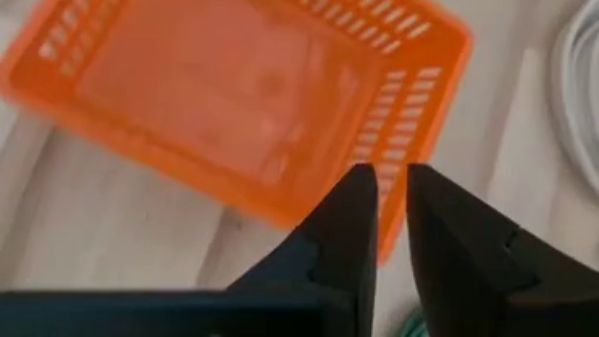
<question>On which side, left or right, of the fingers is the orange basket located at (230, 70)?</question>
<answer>left</answer>
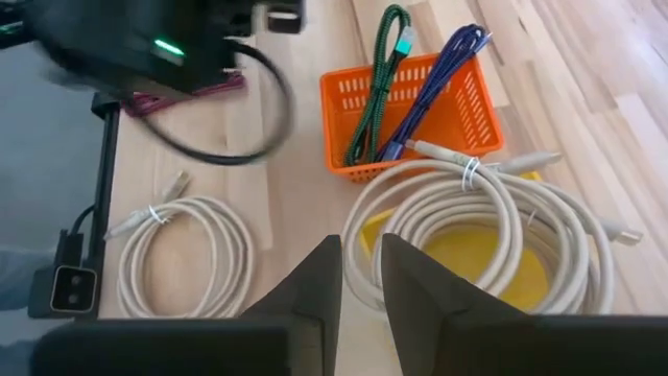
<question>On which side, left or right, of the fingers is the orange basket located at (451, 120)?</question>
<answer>right</answer>
